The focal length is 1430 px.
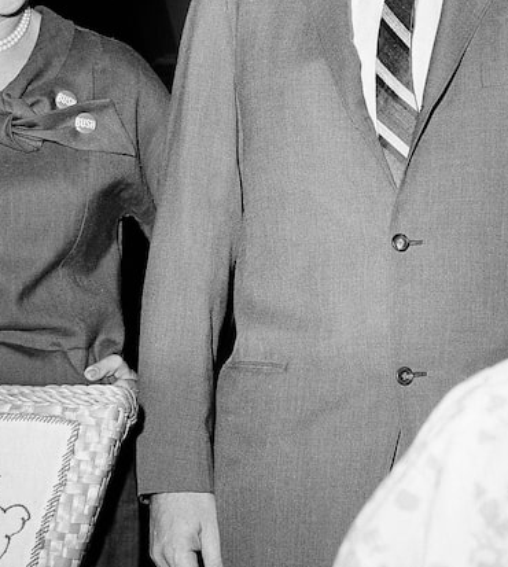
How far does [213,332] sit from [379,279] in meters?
0.24

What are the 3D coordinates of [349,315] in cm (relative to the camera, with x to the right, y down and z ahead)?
(11, 4, 171)

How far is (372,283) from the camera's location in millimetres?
1704

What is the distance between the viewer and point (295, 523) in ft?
5.70

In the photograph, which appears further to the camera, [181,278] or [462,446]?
[181,278]

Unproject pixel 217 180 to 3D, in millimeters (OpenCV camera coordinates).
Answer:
(-47, -132, 1831)

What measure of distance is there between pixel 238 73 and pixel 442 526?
48.0 inches

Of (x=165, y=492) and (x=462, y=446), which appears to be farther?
(x=165, y=492)

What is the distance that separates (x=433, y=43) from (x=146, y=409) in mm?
582

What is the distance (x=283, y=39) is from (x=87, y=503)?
0.64 metres

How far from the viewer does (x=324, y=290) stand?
1721 millimetres

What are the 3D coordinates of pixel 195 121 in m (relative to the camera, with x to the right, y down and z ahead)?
(-0.08, -0.21, 1.85)

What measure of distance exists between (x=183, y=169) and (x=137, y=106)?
10.4 inches

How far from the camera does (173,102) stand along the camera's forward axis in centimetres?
190

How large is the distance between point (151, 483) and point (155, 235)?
313 mm

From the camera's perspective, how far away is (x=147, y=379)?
181cm

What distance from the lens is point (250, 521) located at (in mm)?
1763

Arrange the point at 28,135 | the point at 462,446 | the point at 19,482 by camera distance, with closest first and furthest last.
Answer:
the point at 462,446, the point at 19,482, the point at 28,135

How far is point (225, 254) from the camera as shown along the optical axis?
183cm

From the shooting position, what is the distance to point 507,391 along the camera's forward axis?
0.73 meters

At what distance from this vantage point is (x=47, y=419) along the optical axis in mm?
1556

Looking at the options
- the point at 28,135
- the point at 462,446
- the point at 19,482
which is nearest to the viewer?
the point at 462,446
